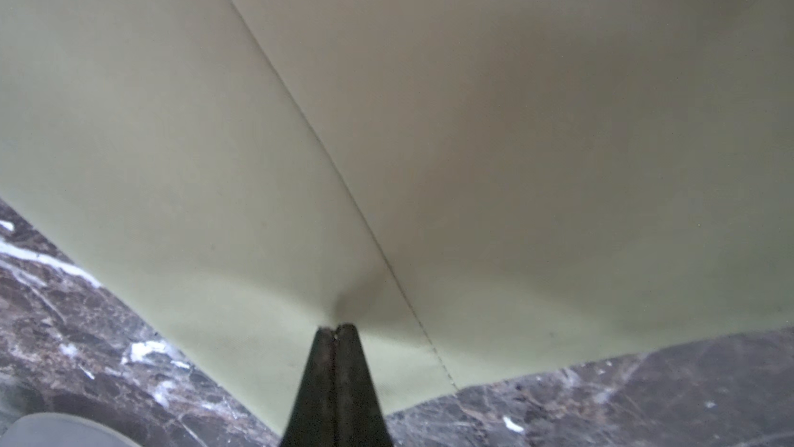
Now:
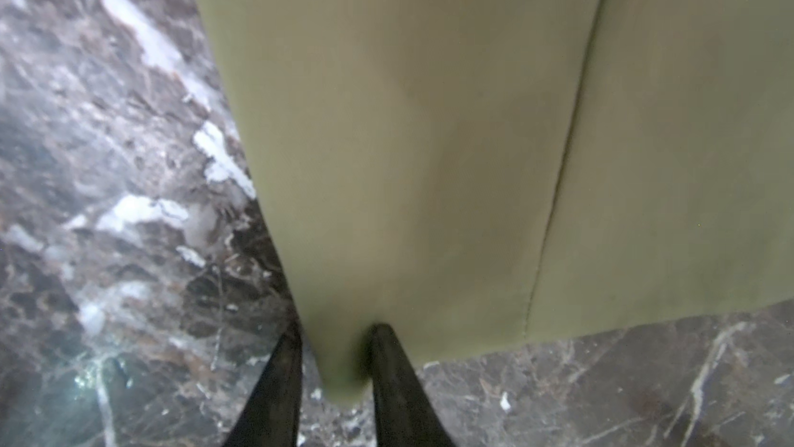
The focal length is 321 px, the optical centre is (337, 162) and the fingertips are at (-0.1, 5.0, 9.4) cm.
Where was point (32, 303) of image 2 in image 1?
[134, 397]
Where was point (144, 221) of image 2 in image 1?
[148, 353]
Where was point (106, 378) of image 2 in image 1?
[188, 426]
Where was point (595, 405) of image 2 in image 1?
[668, 422]
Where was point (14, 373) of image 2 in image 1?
[151, 426]
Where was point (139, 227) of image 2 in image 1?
[148, 356]
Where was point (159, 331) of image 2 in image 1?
[194, 402]
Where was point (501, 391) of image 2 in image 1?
[497, 416]
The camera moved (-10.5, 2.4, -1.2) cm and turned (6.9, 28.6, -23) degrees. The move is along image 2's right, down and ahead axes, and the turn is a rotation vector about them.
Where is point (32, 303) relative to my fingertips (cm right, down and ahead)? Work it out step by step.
In image 1: (134, 397)
Lens distortion: small
With the camera's turn undone = (134, 397) rotated by (-6.9, -28.6, 23) degrees = (-571, 476)
Shift in x = -571 - 32 = -603 px
Pixels from centre = -571 - 337 = -908 px
Depth = (focal length * move right - pixels from centre * move ahead) / shift = (321 * (-10.5) - (-908) * (-1.2)) / (-603) = (-3370.5 - 1089.6) / (-603) = -4460.1 / (-603) = 7.4 cm
Right of the camera ~ -7.1 cm
Down from the camera ~ 3.1 cm
Offset = (right, down, depth) - fingertips = (-7.1, 3.1, 7.4) - (-0.1, 5.0, 9.4) = (-7.0, -1.9, -2.0) cm
Would the fingertips close on that exact spot? no
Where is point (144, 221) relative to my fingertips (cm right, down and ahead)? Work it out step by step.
In image 1: (148, 353)
Lens distortion: small
With the camera's turn undone = (148, 353) rotated by (-6.9, -28.6, 23) degrees = (-428, 374)
Shift in x = -428 - 144 = -572 px
Pixels from centre = -428 - 337 = -765 px
Depth = (focal length * move right - pixels from centre * move ahead) / shift = (321 * (-10.5) - (-765) * (-1.2)) / (-572) = (-3370.5 - 918) / (-572) = -4288.5 / (-572) = 7.5 cm
Right of the camera = (x - centre x) * depth / focal length = (144 - 337) * 7.5 / 321 = -4.5 cm
Down from the camera = (y - centre y) * depth / focal length = (221 - 162) * 7.5 / 321 = 1.4 cm
Offset = (right, down, depth) - fingertips = (-4.5, 1.4, 7.5) - (-0.1, 5.0, 9.4) = (-4.4, -3.6, -1.9) cm
Would the fingertips close on that exact spot? no
